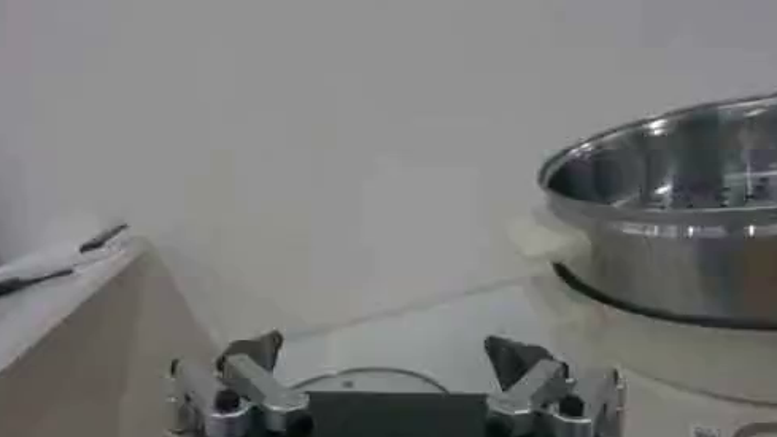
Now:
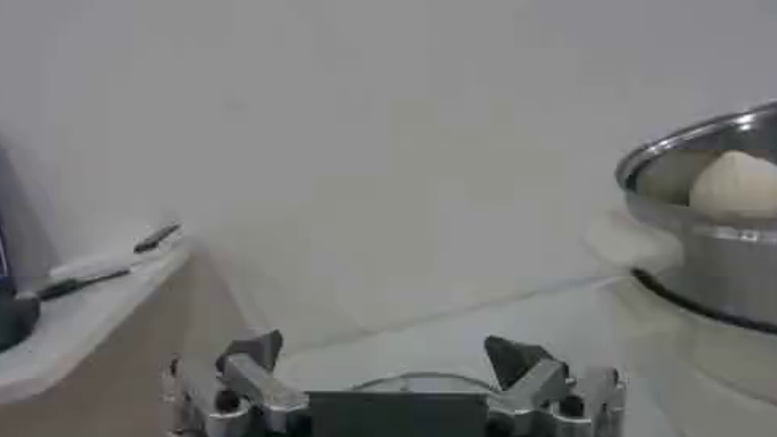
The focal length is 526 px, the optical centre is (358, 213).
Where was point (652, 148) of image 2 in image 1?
[574, 150]
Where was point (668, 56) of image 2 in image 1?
[599, 63]
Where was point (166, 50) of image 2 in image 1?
[112, 48]
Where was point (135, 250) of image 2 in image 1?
[81, 249]
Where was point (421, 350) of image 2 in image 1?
[368, 346]
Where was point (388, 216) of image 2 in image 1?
[336, 216]
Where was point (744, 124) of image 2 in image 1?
[655, 129]
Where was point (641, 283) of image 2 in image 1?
[559, 277]
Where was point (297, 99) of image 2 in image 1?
[246, 99]
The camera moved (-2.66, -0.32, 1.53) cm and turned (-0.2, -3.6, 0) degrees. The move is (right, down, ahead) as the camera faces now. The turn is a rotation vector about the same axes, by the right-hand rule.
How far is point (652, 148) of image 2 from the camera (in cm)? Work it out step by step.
In image 1: (574, 150)
Lens distortion: small
Corrected for the turn = (574, 150) rotated by (0.2, 3.6, 0) degrees = (614, 146)
Shift in x = 614 - 652 = -38 px
Pixels from centre = 614 - 358 = 256 px
Depth = (focal length × move right - pixels from centre × move ahead) / shift = (526 × (-2.66) - 256 × 1.53) / (-38) = (-1399.16 - 391.68) / (-38) = -1790.84 / (-38) = 47.1 cm
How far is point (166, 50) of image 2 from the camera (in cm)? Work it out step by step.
In image 1: (112, 48)
Lens distortion: small
Corrected for the turn = (112, 48) rotated by (0.2, 3.6, 0) degrees = (151, 50)
Shift in x = 151 - 166 = -15 px
Pixels from centre = 151 - 358 = -207 px
Depth = (focal length × move right - pixels from centre × move ahead) / shift = (526 × (-2.66) - (-207) × 1.53) / (-15) = (-1399.16 - (-316.71)) / (-15) = -1082.45 / (-15) = 72.2 cm
